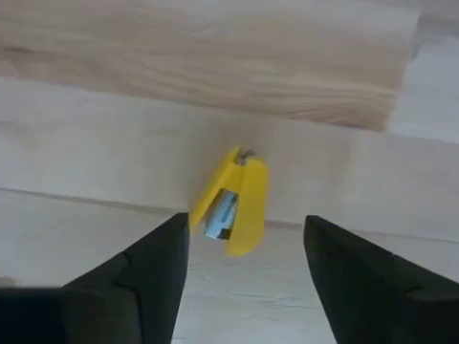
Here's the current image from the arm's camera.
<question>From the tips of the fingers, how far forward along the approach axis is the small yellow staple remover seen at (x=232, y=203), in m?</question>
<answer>0.011</answer>
